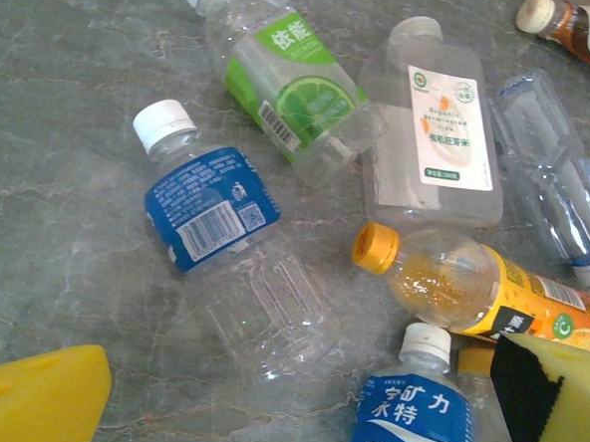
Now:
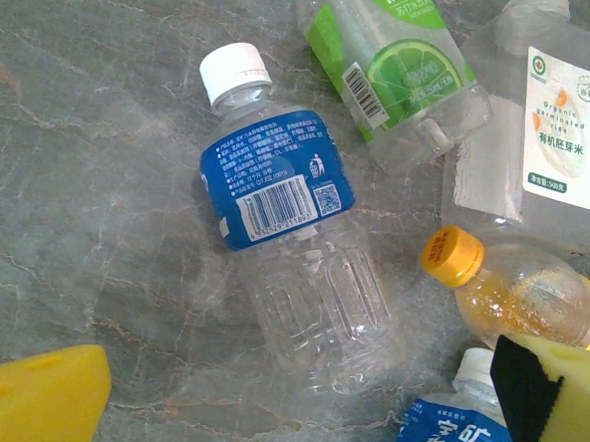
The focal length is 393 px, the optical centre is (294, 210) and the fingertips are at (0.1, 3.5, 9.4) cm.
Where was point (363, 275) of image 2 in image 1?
[292, 274]
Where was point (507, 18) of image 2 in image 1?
[389, 45]
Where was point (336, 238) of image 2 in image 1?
[264, 247]
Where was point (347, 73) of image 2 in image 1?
[261, 109]
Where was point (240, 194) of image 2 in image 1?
[179, 224]
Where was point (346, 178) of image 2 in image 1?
[268, 197]
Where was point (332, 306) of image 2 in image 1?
[269, 303]
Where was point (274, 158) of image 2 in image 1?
[202, 190]
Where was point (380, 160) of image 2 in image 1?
[304, 177]
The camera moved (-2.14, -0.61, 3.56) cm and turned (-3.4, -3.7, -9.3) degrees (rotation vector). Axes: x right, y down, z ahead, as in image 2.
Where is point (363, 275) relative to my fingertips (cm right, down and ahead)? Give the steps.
Match in image 1: (292, 274)
Lens distortion: small
Corrected for the turn = (292, 274) rotated by (3.4, 3.7, 9.3) degrees = (309, 251)
Shift in x = 309 - 363 = -54 px
Pixels from centre = 309 - 294 = 15 px
Depth = (focal length * move right - pixels from centre * move ahead) / shift = (393 * (-2.14) - 15 * 3.56) / (-54) = (-841.02 - 53.4) / (-54) = -894.42 / (-54) = 16.6 cm
Right of the camera = (x - centre x) * depth / focal length = (363 - 294) * 16.6 / 393 = 2.9 cm
Down from the camera = (y - centre y) * depth / focal length = (275 - 210) * 16.6 / 393 = 2.7 cm
Offset = (right, down, depth) - fingertips = (2.9, 2.7, 16.6) - (0.1, 3.5, 9.4) = (2.8, -0.8, 7.2) cm
Between the fingers? no
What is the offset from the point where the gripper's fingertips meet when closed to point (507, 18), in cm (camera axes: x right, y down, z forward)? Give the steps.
Match in image 1: (389, 45)
Lens distortion: small
Corrected for the turn = (389, 45) rotated by (3.4, 3.7, 9.3) degrees = (448, 34)
Shift in x = 448 - 507 = -59 px
Pixels from centre = 448 - 294 = 154 px
Depth = (focal length * move right - pixels from centre * move ahead) / shift = (393 * (-2.14) - 154 * 3.56) / (-59) = (-841.02 - 548.24) / (-59) = -1389.26 / (-59) = 23.5 cm
Right of the camera ≈ 12.9 cm
Down from the camera ≈ -11.7 cm
Offset = (right, down, depth) - fingertips = (12.9, -11.7, 23.5) - (0.1, 3.5, 9.4) = (12.8, -15.2, 14.1) cm
Between the fingers? no
